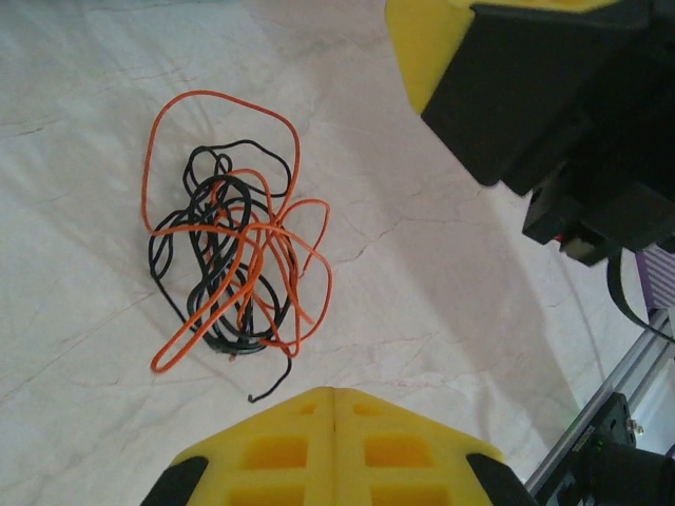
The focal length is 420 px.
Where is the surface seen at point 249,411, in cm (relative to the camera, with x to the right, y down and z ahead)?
(-4.1, 7.9, 20.7)

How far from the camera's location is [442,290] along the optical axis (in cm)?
30.1

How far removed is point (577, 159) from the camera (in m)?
0.119

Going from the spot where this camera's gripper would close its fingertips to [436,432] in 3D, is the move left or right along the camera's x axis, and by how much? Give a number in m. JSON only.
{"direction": "right", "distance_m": 0.017}

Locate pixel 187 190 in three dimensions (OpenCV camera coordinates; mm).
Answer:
(-69, -30, 196)

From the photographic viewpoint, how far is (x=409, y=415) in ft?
0.249

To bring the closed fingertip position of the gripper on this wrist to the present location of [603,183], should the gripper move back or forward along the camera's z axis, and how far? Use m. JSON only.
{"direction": "forward", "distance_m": 0.018}

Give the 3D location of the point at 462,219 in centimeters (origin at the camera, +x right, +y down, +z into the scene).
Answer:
(10.2, -2.7, 32.2)

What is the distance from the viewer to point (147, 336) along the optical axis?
7.16 inches

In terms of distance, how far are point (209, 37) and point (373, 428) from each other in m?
0.210

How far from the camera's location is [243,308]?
0.643ft

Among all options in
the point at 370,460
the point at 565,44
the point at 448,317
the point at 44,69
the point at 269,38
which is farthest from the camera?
the point at 448,317

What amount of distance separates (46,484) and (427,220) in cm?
25.3

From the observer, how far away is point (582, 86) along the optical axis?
0.315ft

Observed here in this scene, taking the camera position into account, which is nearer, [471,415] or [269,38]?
[269,38]

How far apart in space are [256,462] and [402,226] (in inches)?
8.93

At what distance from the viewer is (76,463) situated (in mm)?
162

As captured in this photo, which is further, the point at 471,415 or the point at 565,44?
the point at 471,415

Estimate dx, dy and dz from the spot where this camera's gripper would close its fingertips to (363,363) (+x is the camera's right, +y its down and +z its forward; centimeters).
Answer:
(1.9, 3.1, 16.0)

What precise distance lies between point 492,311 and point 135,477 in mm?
271

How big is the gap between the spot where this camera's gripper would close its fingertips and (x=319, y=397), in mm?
12

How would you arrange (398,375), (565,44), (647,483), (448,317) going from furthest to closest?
(647,483), (448,317), (398,375), (565,44)

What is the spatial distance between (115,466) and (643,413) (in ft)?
1.924

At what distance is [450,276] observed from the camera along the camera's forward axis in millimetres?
308

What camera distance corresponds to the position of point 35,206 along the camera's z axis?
0.530ft

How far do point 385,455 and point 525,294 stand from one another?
33.8 centimetres

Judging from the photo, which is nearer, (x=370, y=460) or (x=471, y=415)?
(x=370, y=460)
